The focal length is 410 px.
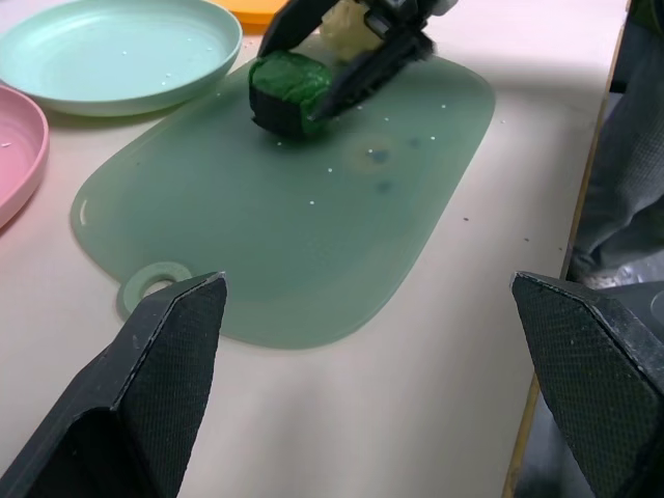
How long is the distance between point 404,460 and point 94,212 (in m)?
0.215

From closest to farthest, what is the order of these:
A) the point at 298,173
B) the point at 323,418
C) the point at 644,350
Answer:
the point at 644,350 → the point at 323,418 → the point at 298,173

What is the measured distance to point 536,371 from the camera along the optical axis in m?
0.091

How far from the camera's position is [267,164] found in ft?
0.886

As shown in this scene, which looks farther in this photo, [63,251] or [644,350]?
[63,251]

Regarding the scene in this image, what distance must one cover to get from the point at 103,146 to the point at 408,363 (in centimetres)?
24.9

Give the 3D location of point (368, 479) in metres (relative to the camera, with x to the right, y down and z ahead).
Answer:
(0.014, 0.089, 0.158)

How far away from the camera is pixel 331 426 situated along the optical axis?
0.170 meters

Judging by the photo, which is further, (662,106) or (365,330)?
(662,106)

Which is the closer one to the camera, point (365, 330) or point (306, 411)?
point (306, 411)

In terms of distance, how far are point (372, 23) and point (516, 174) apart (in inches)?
5.37

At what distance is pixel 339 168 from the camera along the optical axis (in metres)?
0.269

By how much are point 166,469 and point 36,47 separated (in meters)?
0.414

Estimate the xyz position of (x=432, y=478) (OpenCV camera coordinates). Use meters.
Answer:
(0.039, 0.089, 0.159)

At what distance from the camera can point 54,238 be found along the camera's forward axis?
23.0 cm

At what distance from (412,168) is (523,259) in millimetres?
91

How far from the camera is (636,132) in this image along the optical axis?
29.03 inches

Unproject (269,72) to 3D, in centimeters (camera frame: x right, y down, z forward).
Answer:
(-3.9, -11.2, 25.5)

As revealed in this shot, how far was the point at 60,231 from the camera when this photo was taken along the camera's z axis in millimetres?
233

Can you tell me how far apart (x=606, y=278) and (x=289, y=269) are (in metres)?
1.117

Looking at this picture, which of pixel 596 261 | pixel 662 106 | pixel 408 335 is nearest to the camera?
pixel 408 335

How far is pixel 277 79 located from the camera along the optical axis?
0.252 meters

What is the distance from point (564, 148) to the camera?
0.968 ft
